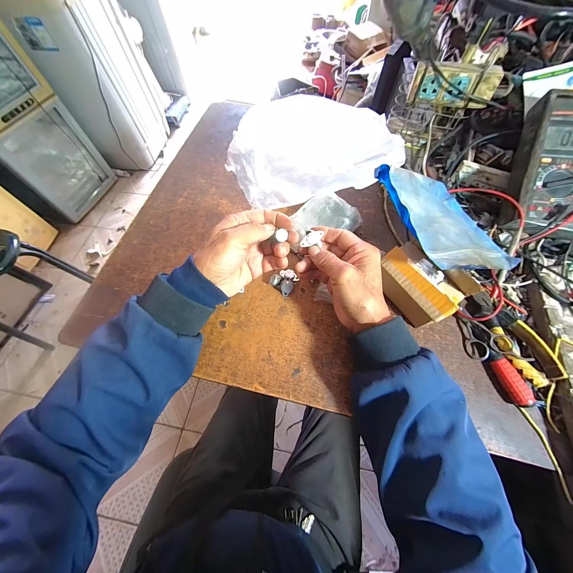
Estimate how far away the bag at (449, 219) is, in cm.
35.0
